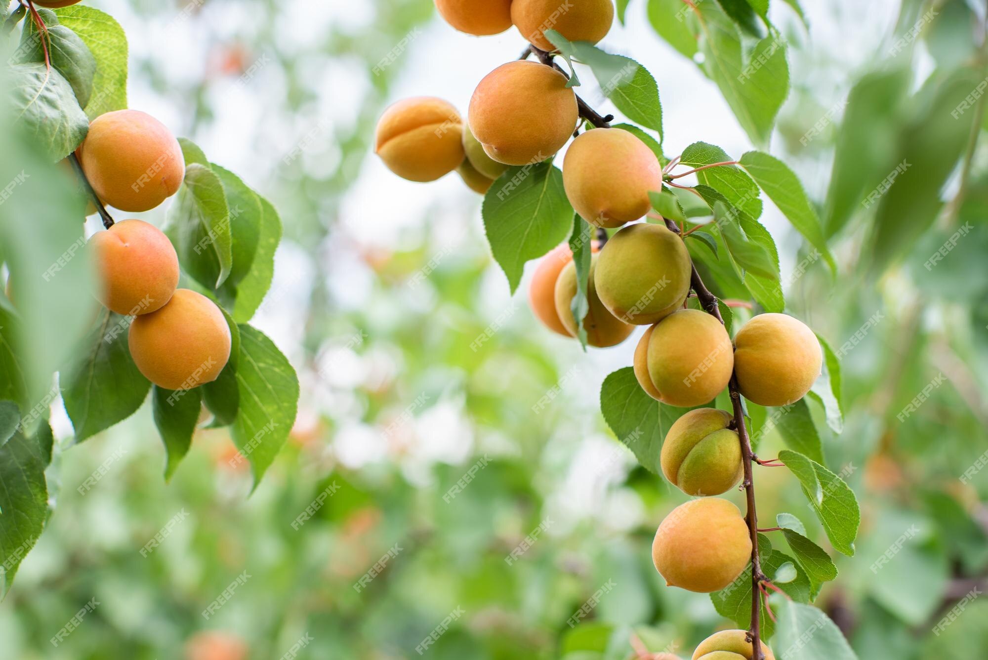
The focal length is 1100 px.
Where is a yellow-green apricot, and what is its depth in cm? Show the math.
Location: (522, 112)
Edges: (471, 130), (575, 94)
Size in pixels = √((575 - 471)² + (130 - 94)²) = 110 px
Actual size ≈ 4.7 cm
Depth = focal length · actual size / size in pixels = 1100 · 4.7 / 110 = 47.0 cm
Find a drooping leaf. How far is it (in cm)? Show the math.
Location: (263, 401)
Edges: (259, 482), (261, 332)
Size in pixels = √((261 - 259)² + (482 - 332)²) = 150 px
Actual size ≈ 7.5 cm
Depth = focal length · actual size / size in pixels = 1100 · 7.5 / 150 = 55.0 cm
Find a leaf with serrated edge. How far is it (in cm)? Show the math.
Location: (525, 216)
Edges: (511, 290), (544, 162)
Size in pixels = √((544 - 511)² + (290 - 162)²) = 132 px
Actual size ≈ 6.5 cm
Depth = focal length · actual size / size in pixels = 1100 · 6.5 / 132 = 54.2 cm
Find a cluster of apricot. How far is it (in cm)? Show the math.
Location: (149, 254)
Edges: (111, 111), (185, 388)
Size in pixels = √((185 - 111)² + (388 - 111)²) = 287 px
Actual size ≈ 12.2 cm
Depth = focal length · actual size / size in pixels = 1100 · 12.2 / 287 = 46.8 cm
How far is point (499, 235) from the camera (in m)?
0.546
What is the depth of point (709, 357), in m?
0.454
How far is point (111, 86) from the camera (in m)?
0.517
